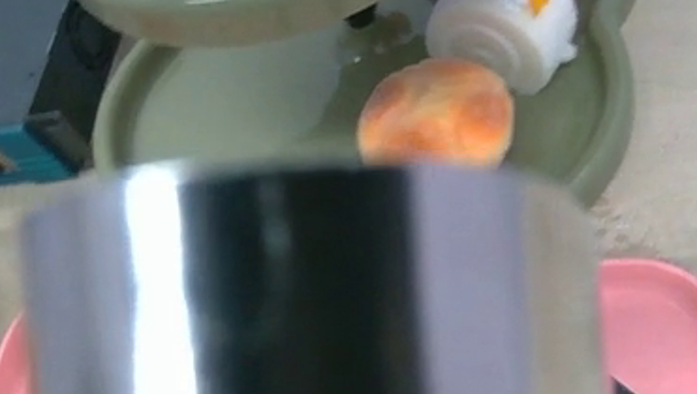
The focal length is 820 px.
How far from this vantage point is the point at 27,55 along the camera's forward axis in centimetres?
43.4

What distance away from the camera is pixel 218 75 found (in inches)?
17.06

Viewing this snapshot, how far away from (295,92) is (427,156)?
11.3 cm

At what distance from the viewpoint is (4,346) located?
1.234ft

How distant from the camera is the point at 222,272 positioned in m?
0.08

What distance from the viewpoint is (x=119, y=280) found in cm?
7.9

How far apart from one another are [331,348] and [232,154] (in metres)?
0.33

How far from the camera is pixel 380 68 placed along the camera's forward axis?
39.7 centimetres

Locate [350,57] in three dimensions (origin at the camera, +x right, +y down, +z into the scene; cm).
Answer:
(0.2, -6.7, 40.9)

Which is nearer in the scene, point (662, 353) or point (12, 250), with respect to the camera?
point (662, 353)

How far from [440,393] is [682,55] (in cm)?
31.7

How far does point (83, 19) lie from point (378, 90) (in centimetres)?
20.2

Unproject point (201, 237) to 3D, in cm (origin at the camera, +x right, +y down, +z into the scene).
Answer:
(-1.4, 0.4, 7.9)

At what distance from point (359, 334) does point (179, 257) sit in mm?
18

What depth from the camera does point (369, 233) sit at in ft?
0.26

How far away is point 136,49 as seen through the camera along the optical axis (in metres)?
0.45

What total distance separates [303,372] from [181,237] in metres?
0.02

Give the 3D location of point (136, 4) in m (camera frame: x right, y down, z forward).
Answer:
(-0.059, -0.053, 0.242)

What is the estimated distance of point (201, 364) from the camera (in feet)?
0.24
